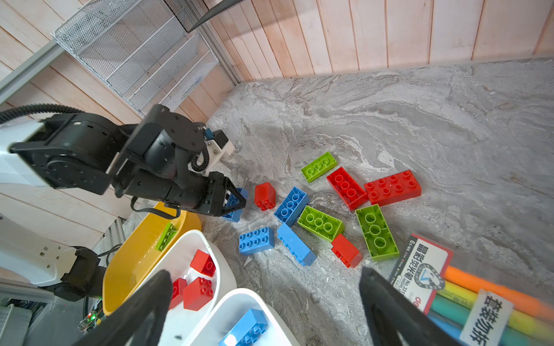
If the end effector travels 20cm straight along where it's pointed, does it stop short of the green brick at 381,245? no
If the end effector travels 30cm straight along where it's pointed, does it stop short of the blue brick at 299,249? no
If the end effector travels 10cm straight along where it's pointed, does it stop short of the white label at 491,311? no
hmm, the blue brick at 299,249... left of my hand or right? right
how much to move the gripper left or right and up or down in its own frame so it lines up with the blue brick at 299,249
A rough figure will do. right by 2in, then down by 6in
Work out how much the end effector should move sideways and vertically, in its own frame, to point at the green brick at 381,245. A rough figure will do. right by 6in, then down by 4in
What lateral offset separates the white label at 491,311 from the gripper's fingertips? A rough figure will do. right by 8in
